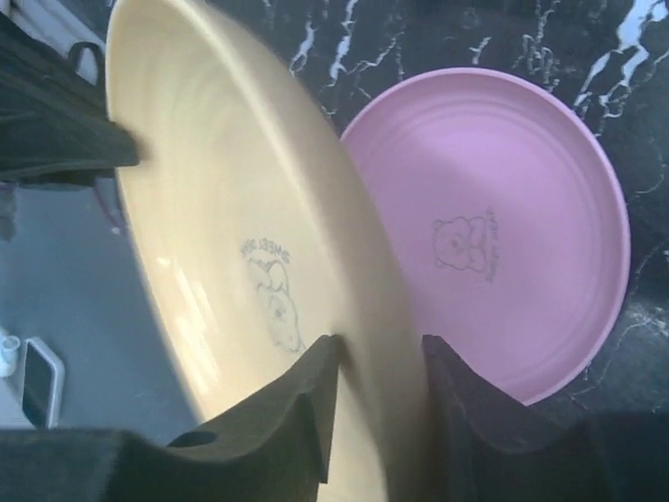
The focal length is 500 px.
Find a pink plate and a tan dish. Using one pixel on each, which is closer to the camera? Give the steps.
Pink plate: at (481, 163), depth ≈ 29.0 cm
Tan dish: at (269, 266), depth ≈ 17.7 cm
Depths: 17.7 < 29.0
Closer: tan dish
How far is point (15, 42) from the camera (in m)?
0.172
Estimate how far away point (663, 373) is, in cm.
26.1
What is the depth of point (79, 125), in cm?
18.5
